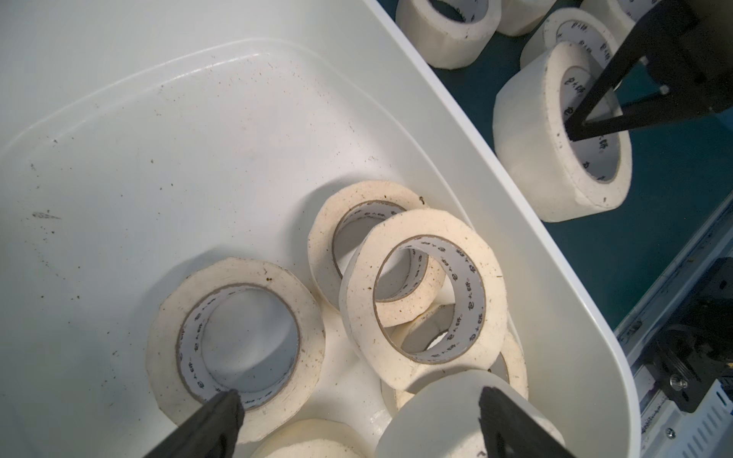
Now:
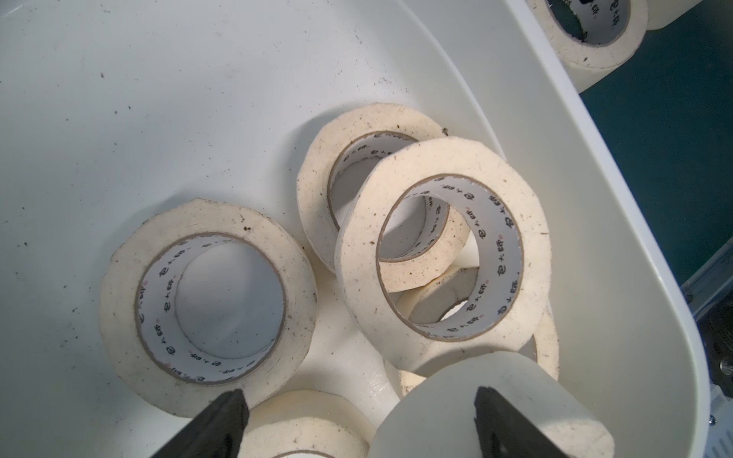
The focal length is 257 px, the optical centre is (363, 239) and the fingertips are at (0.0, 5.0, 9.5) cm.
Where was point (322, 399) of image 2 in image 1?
[329, 425]
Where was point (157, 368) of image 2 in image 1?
[192, 399]
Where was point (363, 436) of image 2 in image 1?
[366, 455]
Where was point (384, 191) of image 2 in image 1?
[377, 249]
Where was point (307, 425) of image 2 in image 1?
[318, 446]
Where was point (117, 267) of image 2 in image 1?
[163, 314]
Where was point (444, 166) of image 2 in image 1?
[421, 229]
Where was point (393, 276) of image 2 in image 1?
[386, 313]
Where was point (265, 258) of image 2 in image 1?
[283, 302]
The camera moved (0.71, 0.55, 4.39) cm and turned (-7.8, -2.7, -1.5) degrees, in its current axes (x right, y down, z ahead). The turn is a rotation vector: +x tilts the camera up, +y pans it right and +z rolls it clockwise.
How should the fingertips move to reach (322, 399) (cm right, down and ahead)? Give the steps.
Match in image 1: (329, 425)
Lens distortion: small, but non-square pixels can throw off triangulation
Depth ≈ 17.4 cm
Right of the camera ≈ -2.8 cm
Down from the camera ≈ 10.2 cm
Offset = (right, down, depth) - fingertips = (-2.8, 10.2, 17.4) - (0.0, 5.0, 9.5) = (-2.8, 5.2, 7.9) cm
Would the fingertips close on that exact spot? no
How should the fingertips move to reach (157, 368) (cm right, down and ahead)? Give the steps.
Match in image 1: (192, 399)
Lens distortion: small
Without the rotation = (192, 399) rotated by (7.8, 2.7, 1.5) degrees = (216, 347)
Parallax in x = 216 - 157 = 59 px
Pixels from centre = 216 - 363 = -147 px
Depth = (focal length * move right - pixels from centre * move ahead) / parallax = (257 * 0.71 - (-147) * 4.39) / 59 = (182.47 - (-645.33)) / 59 = 827.8 / 59 = 14.0 cm
Right of the camera ≈ -11.3 cm
Down from the camera ≈ 6.6 cm
Offset = (right, down, depth) - fingertips = (-11.3, 6.6, 14.0) - (0.0, 5.0, 9.5) = (-11.3, 1.6, 4.5) cm
Would the fingertips close on that exact spot? no
